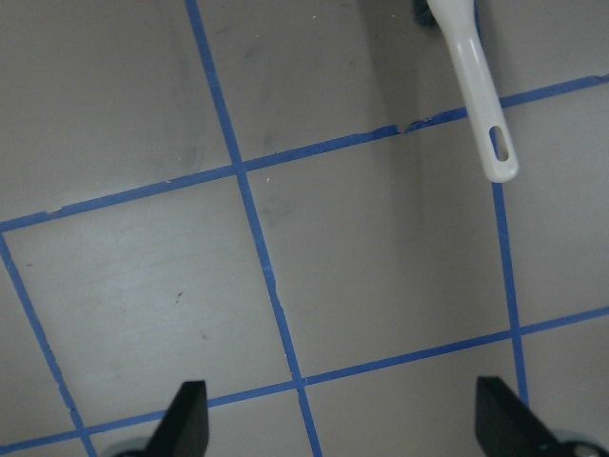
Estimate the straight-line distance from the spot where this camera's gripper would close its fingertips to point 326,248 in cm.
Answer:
28.2

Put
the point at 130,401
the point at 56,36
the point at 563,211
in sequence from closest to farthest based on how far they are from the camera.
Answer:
the point at 56,36 → the point at 563,211 → the point at 130,401

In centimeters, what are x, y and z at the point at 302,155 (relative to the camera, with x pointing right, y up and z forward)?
(-0.8, 6.6, 41.4)

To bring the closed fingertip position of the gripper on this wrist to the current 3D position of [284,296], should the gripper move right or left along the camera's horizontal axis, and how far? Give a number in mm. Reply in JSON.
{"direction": "left", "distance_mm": 37}

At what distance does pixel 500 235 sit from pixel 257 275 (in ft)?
0.811

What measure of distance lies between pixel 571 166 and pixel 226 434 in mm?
457

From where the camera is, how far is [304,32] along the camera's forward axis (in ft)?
1.271

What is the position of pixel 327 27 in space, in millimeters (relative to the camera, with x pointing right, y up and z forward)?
(15, 175, 387)

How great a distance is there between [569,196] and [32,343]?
1.852 feet

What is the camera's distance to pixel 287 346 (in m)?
0.464

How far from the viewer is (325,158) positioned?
0.416m

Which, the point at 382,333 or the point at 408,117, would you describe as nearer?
the point at 408,117

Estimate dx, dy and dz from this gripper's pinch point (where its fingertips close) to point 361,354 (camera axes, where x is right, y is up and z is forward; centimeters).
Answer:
(4.4, -7.8, 31.1)

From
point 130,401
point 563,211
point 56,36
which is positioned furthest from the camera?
point 130,401

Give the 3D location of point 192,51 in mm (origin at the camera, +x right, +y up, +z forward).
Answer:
(-104, 153, 388)

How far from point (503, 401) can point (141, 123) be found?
0.376 m

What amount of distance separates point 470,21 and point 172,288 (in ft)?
1.171

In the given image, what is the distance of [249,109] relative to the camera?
0.402 metres

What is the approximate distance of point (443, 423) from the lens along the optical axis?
49.6 cm

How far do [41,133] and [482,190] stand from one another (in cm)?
41.8

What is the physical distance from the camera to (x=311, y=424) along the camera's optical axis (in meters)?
0.490

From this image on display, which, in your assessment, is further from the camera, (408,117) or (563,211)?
(563,211)

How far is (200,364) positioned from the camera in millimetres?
466

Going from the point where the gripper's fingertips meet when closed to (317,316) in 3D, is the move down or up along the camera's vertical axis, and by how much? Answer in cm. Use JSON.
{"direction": "down", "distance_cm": 3.5}

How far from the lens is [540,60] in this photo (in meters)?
0.400

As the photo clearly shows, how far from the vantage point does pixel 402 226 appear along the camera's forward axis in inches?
17.14

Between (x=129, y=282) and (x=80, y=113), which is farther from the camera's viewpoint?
(x=129, y=282)
